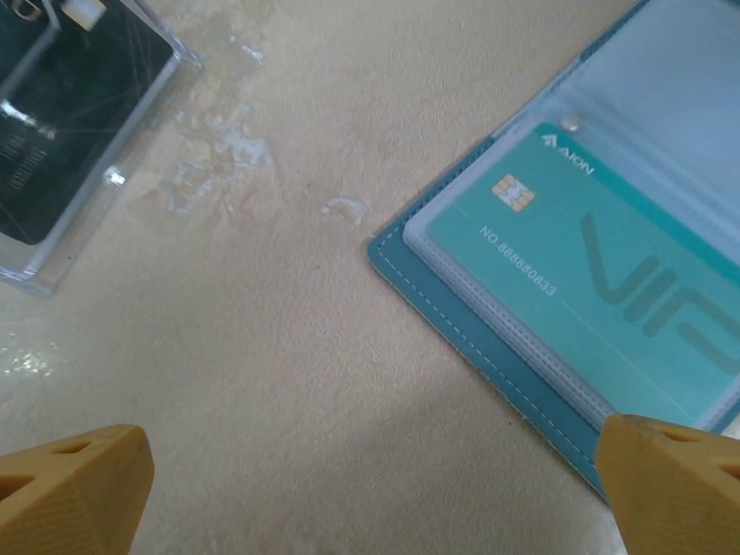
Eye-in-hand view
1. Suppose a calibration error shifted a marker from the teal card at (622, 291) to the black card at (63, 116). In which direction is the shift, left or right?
Left
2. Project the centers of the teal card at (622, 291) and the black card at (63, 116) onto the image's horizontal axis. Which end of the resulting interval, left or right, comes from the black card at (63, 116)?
Left
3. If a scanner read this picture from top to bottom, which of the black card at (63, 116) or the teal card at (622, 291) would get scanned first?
The black card
